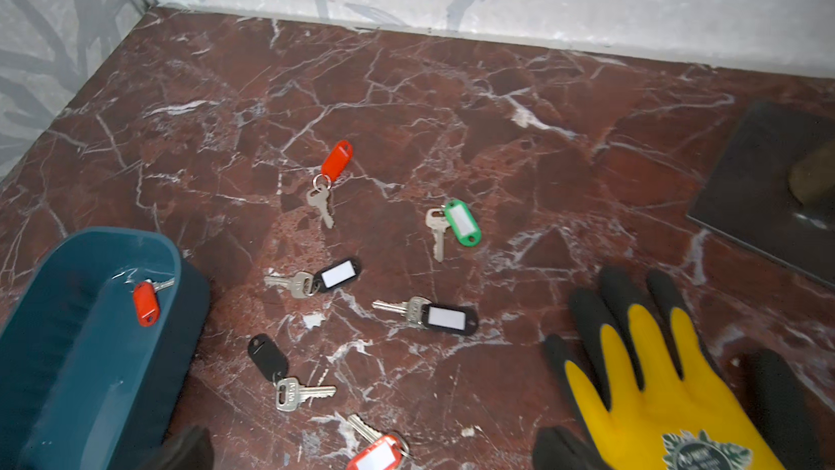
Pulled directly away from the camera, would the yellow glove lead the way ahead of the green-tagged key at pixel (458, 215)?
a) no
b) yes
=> a
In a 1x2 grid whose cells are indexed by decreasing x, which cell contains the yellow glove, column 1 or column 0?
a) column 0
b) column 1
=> a
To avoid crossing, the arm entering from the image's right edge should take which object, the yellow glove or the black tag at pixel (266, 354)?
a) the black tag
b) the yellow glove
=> b
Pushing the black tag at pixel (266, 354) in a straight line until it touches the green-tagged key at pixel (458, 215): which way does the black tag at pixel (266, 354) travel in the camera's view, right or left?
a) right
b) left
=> a
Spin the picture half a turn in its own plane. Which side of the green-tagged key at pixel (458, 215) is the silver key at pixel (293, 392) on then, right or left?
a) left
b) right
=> b
